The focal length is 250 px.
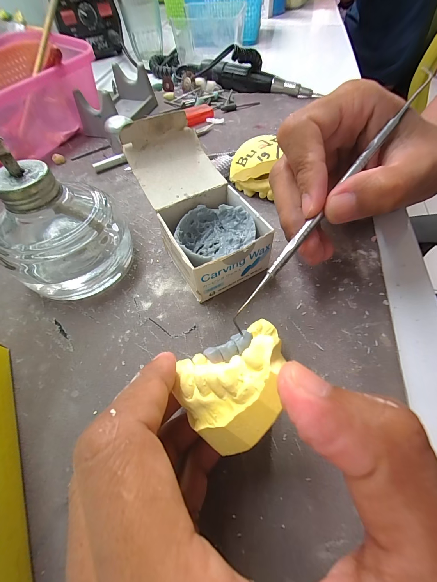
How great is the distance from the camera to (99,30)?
1.373 feet

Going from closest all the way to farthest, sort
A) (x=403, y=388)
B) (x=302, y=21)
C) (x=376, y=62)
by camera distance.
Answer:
(x=403, y=388), (x=302, y=21), (x=376, y=62)

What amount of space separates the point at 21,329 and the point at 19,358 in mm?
20

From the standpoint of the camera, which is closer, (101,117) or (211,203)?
(211,203)

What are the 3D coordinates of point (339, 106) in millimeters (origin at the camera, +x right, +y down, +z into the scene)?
(59, -90, 120)

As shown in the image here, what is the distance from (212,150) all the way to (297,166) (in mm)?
171

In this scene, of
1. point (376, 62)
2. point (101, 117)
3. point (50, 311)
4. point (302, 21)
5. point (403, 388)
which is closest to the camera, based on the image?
point (403, 388)

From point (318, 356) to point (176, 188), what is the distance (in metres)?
0.135

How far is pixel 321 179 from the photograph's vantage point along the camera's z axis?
11.7 centimetres

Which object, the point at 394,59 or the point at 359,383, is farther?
the point at 394,59

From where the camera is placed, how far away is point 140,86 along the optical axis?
31.0 cm

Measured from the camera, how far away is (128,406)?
0.206 ft

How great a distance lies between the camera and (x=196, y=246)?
0.172m

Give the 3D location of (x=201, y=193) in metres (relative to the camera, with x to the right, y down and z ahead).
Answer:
(-0.011, -0.064, 0.162)

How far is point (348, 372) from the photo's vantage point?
0.131 metres

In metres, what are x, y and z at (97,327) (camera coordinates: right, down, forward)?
(-0.075, 0.023, 0.153)

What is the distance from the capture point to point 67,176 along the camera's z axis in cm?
24.5

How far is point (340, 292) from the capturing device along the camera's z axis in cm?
15.8

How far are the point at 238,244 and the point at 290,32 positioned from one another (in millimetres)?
611

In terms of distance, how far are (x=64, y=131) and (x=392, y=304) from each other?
36.3 cm

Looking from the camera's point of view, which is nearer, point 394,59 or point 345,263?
point 345,263

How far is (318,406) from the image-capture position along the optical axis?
57 mm

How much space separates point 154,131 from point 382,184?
0.457 feet
